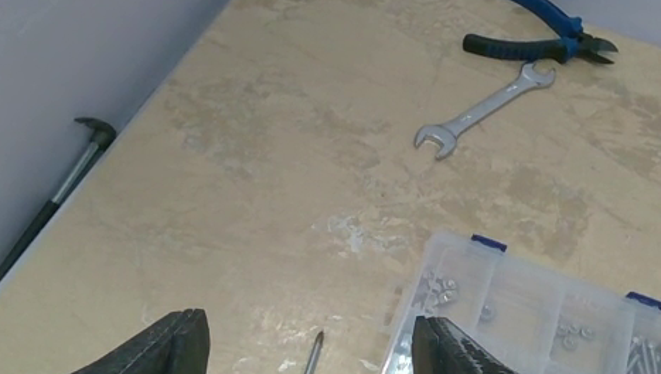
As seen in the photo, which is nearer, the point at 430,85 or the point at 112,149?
the point at 112,149

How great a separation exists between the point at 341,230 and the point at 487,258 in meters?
0.119

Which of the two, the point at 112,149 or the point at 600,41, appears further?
the point at 600,41

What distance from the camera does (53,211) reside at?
513mm

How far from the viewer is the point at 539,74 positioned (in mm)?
593

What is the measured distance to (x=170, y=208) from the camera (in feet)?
1.615

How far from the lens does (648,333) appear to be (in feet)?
1.343

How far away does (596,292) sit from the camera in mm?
421

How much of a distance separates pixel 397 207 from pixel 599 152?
200mm

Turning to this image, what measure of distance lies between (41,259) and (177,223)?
0.104 meters

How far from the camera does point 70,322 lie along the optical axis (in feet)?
1.424

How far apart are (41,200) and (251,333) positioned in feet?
0.728

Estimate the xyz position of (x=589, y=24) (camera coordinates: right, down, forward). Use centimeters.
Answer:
(27.6, -17.1, 65.1)

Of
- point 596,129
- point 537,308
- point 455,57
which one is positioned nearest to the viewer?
point 537,308

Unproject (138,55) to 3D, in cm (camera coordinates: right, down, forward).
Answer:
(-17.8, -12.0, 57.3)

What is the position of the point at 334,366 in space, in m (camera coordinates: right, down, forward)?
(0.003, 0.127, 0.425)

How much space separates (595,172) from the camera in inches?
21.06

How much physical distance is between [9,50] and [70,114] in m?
0.088

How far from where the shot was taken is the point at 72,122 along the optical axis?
51.8 centimetres

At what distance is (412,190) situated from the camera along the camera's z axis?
1.684 ft

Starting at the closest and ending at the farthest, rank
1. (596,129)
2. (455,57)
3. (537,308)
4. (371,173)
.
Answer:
(537,308) → (371,173) → (596,129) → (455,57)

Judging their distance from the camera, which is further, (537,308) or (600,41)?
(600,41)
